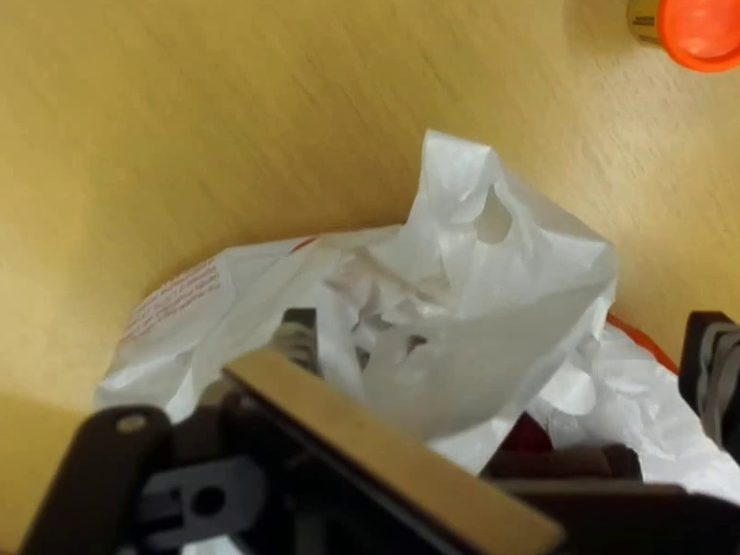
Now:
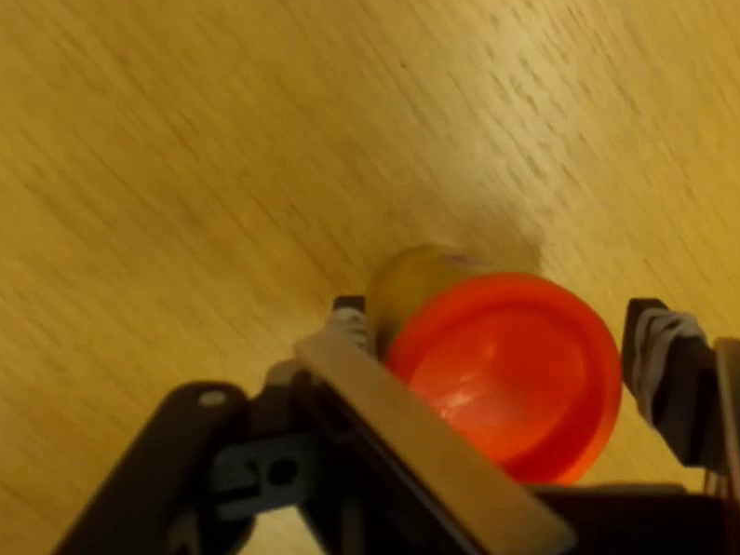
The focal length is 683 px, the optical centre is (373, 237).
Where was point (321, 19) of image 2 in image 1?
out of view
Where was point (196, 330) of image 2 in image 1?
[546, 5]
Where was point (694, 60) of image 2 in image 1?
out of view
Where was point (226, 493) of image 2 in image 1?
on the gripper
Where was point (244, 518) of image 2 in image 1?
on the gripper
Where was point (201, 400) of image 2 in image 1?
on the gripper
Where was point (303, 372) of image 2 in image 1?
on the gripper
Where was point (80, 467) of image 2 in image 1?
[476, 74]
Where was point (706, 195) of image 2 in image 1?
out of view
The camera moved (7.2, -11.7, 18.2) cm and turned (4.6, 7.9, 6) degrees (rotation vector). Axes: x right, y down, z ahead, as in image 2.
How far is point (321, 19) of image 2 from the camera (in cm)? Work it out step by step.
In image 1: out of view, so can't triangulate
Estimated depth ~ 16.2 cm
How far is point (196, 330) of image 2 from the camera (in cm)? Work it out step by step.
In image 1: (546, 5)
Lens distortion: small
Without the rotation = (546, 5) rotated by (-4.6, -7.9, -6) degrees = (425, 58)
Shift in y = 58 - 330 = -272 px
Pixels from centre = 58 - 237 = -179 px
Depth = (focal length * move down - pixels from centre * move ahead) / shift = (683 * (-11.7) - (-179) * 18.2) / (-272) = (-7991.1 - (-3257.8)) / (-272) = -4733.3 / (-272) = 17.4 cm
